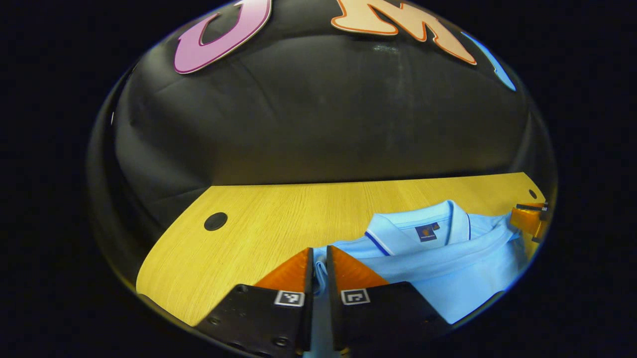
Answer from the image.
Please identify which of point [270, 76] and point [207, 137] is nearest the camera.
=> point [270, 76]
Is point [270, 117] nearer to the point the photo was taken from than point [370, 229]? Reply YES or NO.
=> NO
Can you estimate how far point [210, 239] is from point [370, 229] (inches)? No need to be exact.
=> ~10 inches
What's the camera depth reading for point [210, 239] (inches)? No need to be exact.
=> ~8 inches
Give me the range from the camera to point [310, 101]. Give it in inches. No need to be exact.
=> ~8 inches
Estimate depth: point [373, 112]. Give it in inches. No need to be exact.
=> ~8 inches
